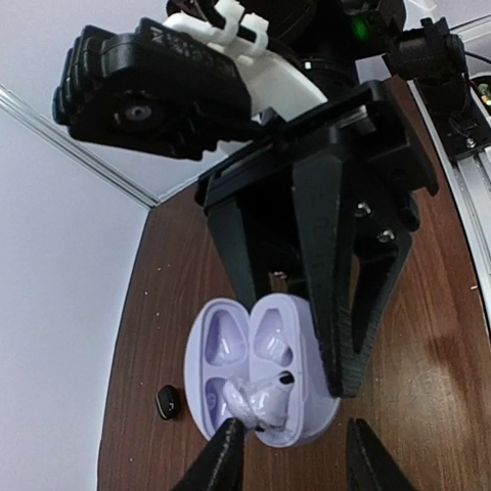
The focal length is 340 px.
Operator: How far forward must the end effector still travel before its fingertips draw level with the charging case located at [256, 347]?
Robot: 23 mm
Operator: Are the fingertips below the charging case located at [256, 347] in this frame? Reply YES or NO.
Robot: YES
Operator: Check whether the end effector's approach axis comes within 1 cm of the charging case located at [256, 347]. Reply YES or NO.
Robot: NO
